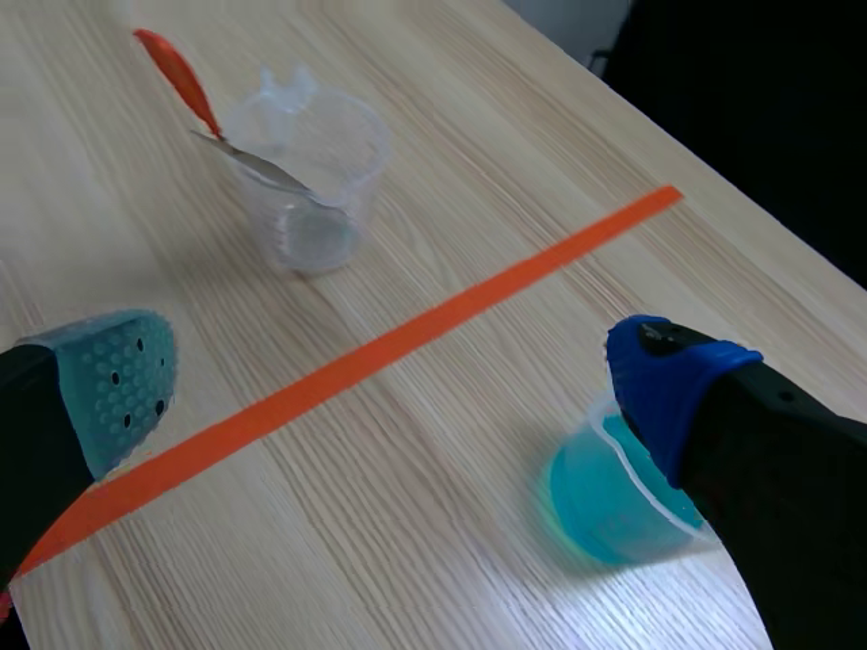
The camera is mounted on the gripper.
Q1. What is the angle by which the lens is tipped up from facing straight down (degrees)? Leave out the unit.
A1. 34

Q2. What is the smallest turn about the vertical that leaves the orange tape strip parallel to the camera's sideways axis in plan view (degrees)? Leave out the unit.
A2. 37

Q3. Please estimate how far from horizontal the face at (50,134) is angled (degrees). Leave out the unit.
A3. 0

